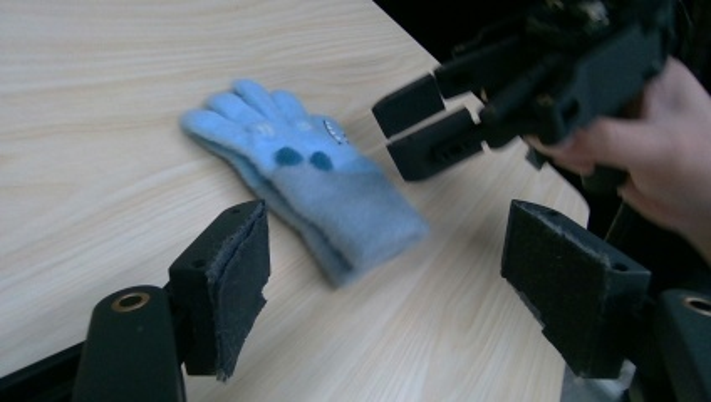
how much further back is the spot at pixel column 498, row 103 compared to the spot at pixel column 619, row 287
The spot at pixel column 498, row 103 is 8.6 cm farther back.
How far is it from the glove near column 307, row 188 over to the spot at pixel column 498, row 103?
Approximately 9.5 cm.
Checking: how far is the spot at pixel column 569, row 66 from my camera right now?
It's 14.5 cm away.
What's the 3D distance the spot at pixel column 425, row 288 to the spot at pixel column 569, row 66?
approx 13.1 cm
